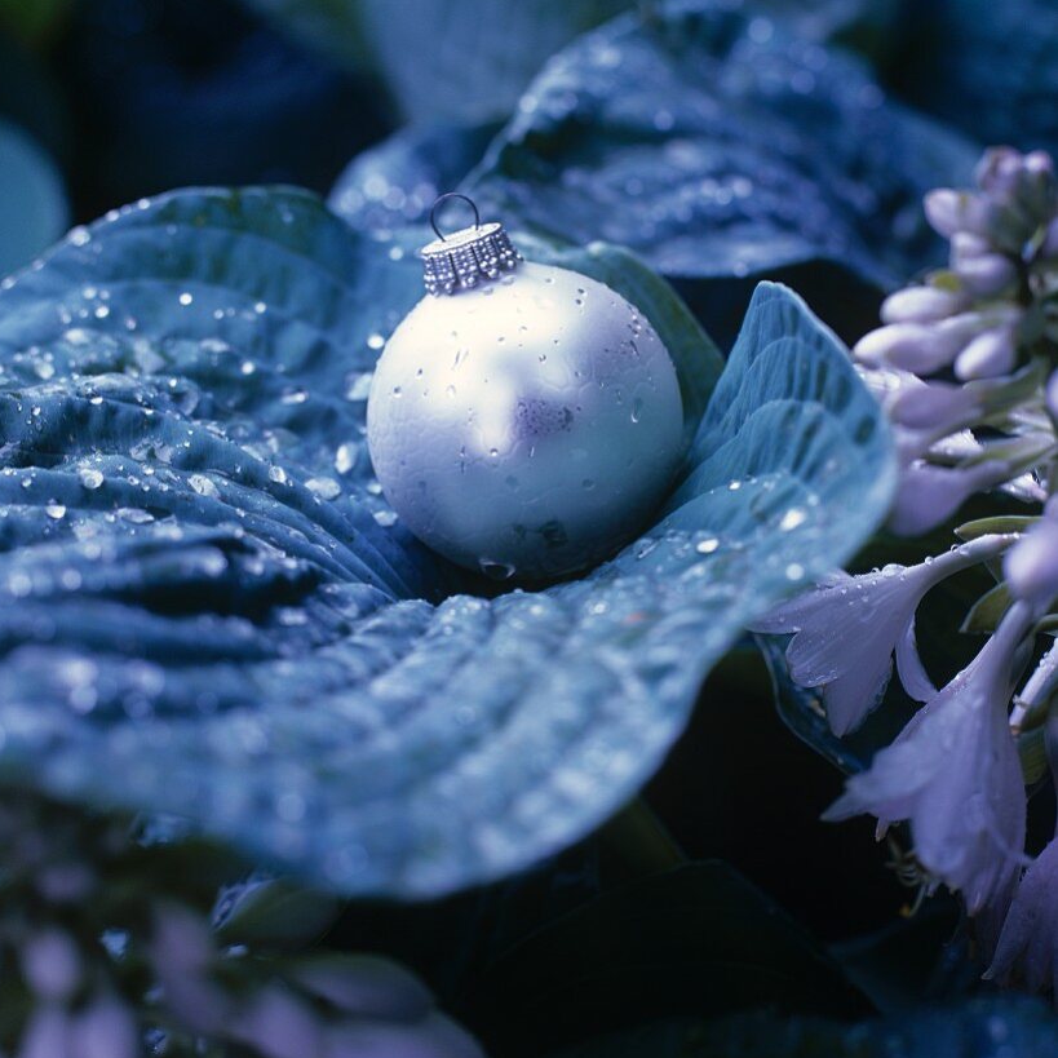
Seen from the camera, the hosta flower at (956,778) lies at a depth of 0.305 meters.
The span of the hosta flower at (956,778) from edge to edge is 0.023 meters.
